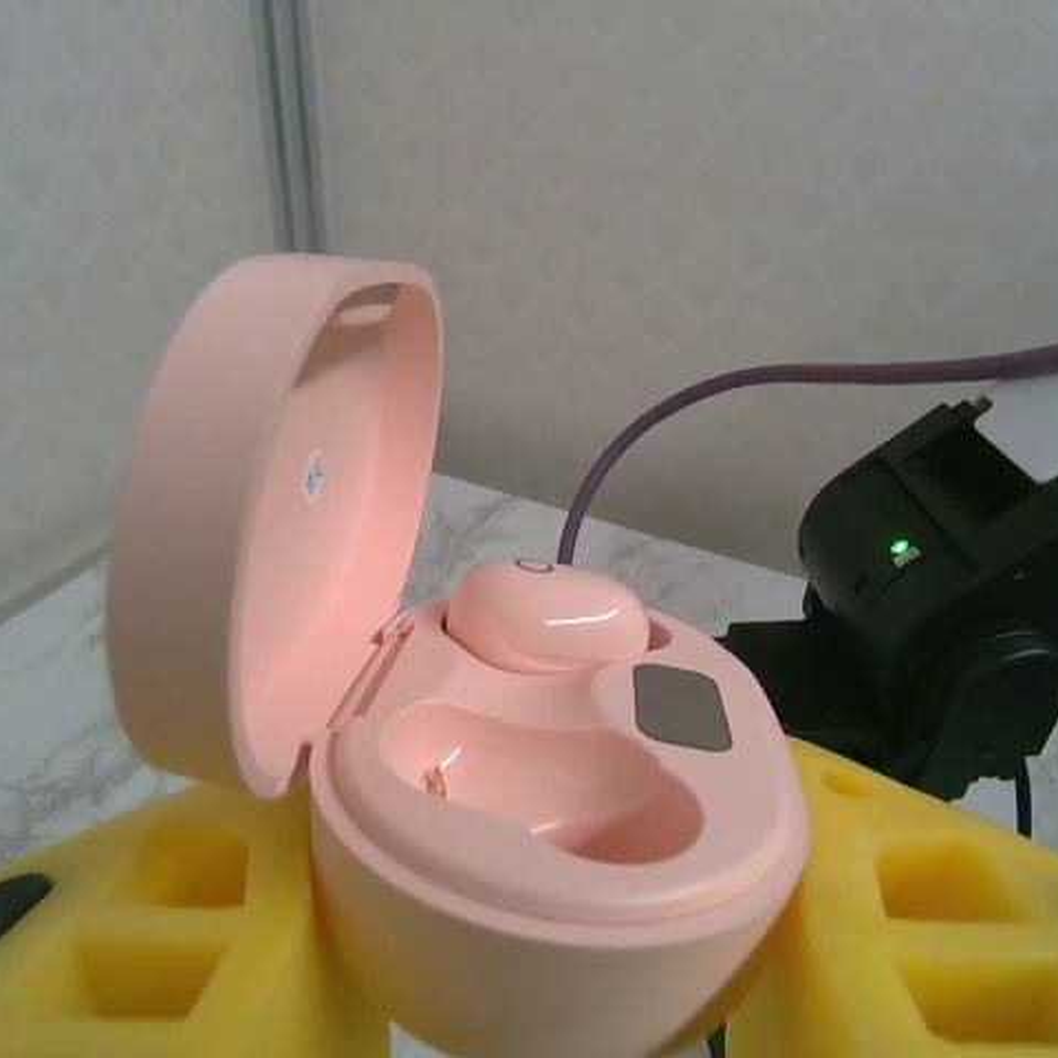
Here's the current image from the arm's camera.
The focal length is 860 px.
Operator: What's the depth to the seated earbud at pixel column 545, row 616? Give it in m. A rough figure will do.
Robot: 0.08 m, roughly.
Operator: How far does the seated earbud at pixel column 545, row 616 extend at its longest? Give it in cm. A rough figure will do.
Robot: Roughly 2 cm.
